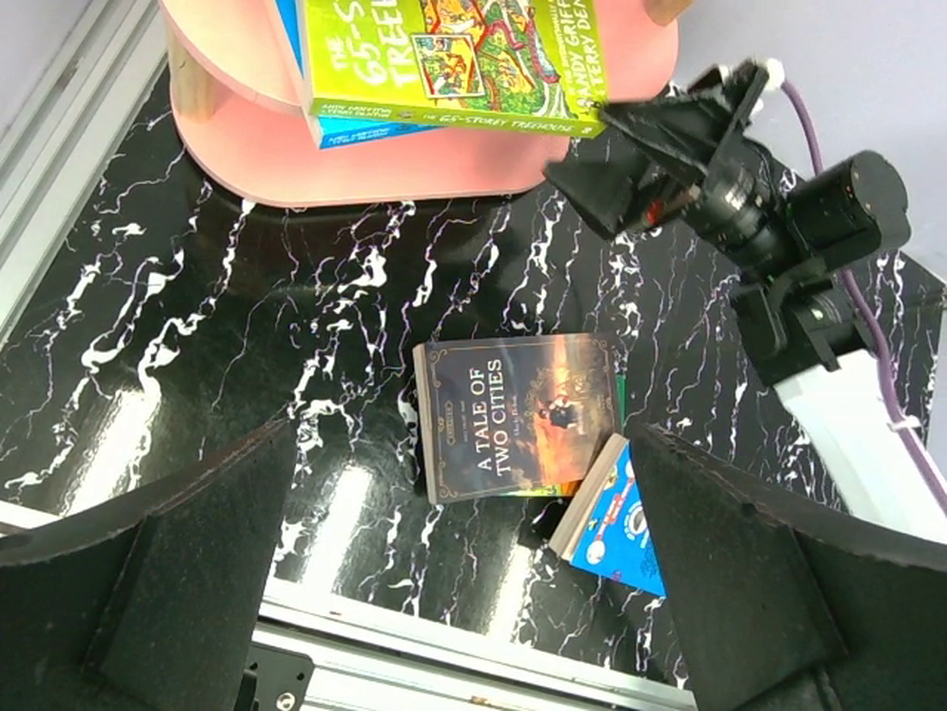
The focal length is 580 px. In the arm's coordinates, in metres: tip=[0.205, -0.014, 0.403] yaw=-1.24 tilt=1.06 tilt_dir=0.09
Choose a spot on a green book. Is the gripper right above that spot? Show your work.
Green book: pixel (508, 65)
Going straight down, the gripper lands at: (294, 438)
Error right in the picture ≈ 0.089 m
Error up in the picture ≈ 0.231 m
Picture right, in the arm's axes = (cos(yaw), sin(yaw)) = (cos(-1.24), sin(-1.24)) = (0.325, -0.946)
Picture up, in the arm's axes = (-sin(yaw), cos(yaw)) = (0.946, 0.325)
Move = error right * picture right + error up * picture up = 0.089 * (0.325, -0.946) + 0.231 * (0.946, 0.325) = (0.247, -0.009) m
New position = tip + move = (0.205, -0.014) + (0.247, -0.009) = (0.452, -0.023) m
Length of the move = sqrt(0.247^2 + (-0.009)^2) = 0.247 m
Lined up (within 0.02 m)? 0.247 >= 0.02, so no
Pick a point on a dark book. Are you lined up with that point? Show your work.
Dark book: pixel (518, 411)
Going straight down, the gripper lands at: (294, 438)
Error right in the picture ≈ 0.200 m
Error up in the picture ≈ 0.029 m
Picture right, in the arm's axes = (cos(yaw), sin(yaw)) = (cos(-1.24), sin(-1.24)) = (0.325, -0.946)
Picture up, in the arm's axes = (-sin(yaw), cos(yaw)) = (0.946, 0.325)
Move = error right * picture right + error up * picture up = 0.200 * (0.325, -0.946) + 0.029 * (0.946, 0.325) = (0.092, -0.180) m
New position = tip + move = (0.205, -0.014) + (0.092, -0.180) = (0.297, -0.194) m
Length of the move = sqrt(0.092^2 + (-0.180)^2) = 0.202 m
Lined up (within 0.02 m)? 0.202 >= 0.02, so no
